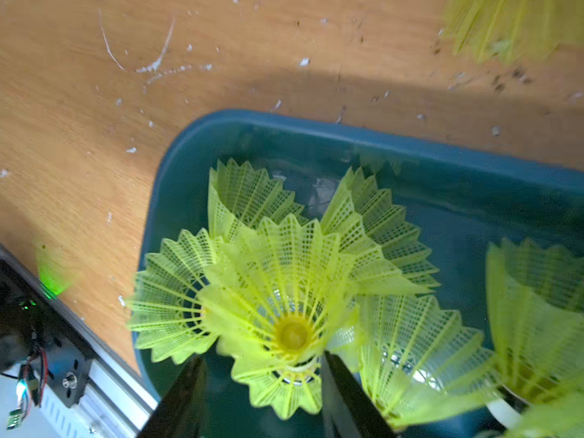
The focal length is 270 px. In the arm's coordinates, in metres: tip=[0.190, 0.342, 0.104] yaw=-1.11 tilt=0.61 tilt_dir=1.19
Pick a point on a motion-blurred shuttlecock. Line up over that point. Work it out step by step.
Motion-blurred shuttlecock: at (561, 354)
Where the gripper would land: (289, 328)
Offset right in the image ≈ 0.098 m
Offset up in the image ≈ 0.005 m (as if seen from straight overhead; perspective puts the point's pixel below the landing spot)
Image right, in the arm's axes = (cos(yaw), sin(yaw)) = (cos(-1.11), sin(-1.11)) = (0.445, -0.896)
Image up, in the arm's axes = (-sin(yaw), cos(yaw)) = (0.896, 0.445)
Move = offset right × image right + offset up × image up = 0.098 × (0.445, -0.896) + 0.005 × (0.896, 0.445) = (0.048, -0.086) m
Goal = tip + move = (0.190, 0.342) + (0.048, -0.086) = (0.238, 0.256) m
Distance to move = √(0.048² + (-0.086)²) = 0.098 m
Lined up before the move (within 0.02 m)? 0.098 ≥ 0.02, so no
